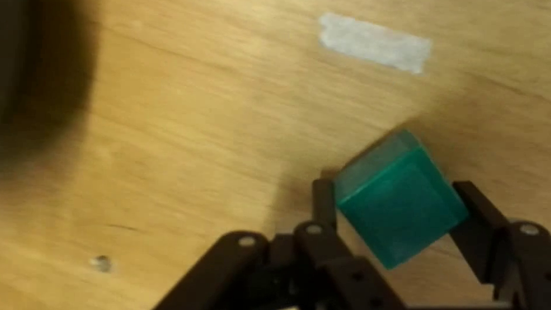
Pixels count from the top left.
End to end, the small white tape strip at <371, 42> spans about 0.040 m.
